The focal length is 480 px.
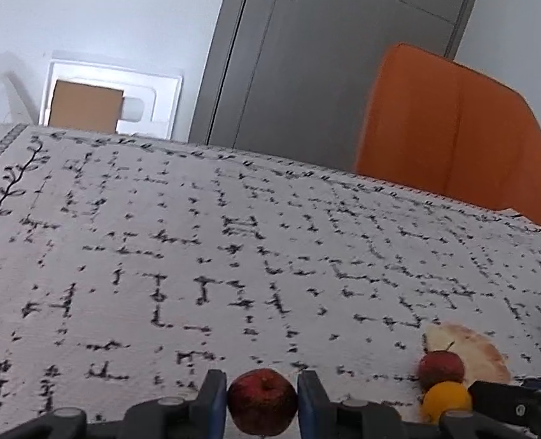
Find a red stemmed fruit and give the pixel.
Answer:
(442, 368)

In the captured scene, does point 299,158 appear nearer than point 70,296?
No

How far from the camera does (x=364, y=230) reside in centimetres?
37.8

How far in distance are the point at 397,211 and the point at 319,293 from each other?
20.1cm

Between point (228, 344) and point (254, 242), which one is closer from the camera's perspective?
point (228, 344)

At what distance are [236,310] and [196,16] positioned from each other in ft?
4.858

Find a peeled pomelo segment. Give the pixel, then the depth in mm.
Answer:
(467,351), 248 mm

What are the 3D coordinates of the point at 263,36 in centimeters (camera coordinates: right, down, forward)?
(-2.2, -64.0, 156.4)

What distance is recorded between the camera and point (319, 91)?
5.547ft

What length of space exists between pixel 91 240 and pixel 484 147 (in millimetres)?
775

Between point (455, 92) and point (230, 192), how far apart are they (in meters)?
0.600

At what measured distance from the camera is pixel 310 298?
0.894 feet

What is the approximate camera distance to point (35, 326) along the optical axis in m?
0.193

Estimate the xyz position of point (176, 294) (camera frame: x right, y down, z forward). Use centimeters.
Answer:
(-4.9, 3.9, 24.3)

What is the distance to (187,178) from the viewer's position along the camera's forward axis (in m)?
0.379

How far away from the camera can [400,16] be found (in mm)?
1602

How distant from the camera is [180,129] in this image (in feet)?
5.503

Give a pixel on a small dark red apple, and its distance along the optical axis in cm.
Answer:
[261, 408], 12.2 cm

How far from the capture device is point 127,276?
246 millimetres

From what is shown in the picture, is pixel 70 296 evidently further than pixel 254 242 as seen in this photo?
No
